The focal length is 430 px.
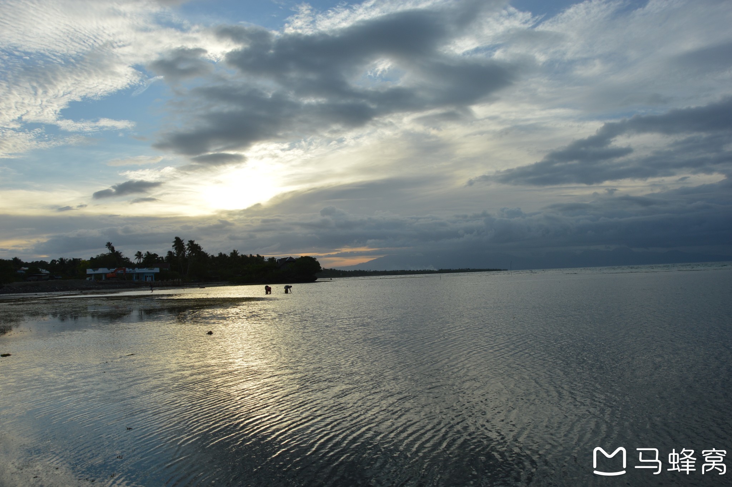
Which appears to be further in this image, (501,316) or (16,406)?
(501,316)

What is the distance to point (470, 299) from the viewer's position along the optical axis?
1886 inches

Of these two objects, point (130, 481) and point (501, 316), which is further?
point (501, 316)

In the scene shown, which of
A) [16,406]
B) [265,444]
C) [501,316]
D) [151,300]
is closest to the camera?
[265,444]

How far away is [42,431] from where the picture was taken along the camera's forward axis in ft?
31.8

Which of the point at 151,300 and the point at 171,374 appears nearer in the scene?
the point at 171,374

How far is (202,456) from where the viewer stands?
8.34 m

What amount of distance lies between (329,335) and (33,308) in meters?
42.1

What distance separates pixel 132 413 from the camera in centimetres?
1080

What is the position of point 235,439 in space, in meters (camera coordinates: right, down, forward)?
(-2.76, 4.14, 9.06)

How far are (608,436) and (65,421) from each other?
12.4 metres

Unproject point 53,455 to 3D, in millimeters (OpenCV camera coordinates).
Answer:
(-6158, 4180, 8461)

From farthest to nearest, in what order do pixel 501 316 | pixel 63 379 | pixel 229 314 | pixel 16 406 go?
pixel 229 314
pixel 501 316
pixel 63 379
pixel 16 406

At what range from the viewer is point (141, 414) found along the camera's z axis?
1070cm

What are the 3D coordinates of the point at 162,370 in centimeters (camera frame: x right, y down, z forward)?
(-725, 451, 1530)

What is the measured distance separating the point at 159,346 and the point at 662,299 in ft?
136

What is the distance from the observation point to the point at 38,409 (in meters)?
11.2

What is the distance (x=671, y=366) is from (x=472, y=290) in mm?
55520

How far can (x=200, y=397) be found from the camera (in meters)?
12.1

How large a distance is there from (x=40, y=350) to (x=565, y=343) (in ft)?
79.1

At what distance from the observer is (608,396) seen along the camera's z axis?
38.2 feet

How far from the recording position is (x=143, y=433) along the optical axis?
9.47 m

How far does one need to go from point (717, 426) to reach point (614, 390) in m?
2.76
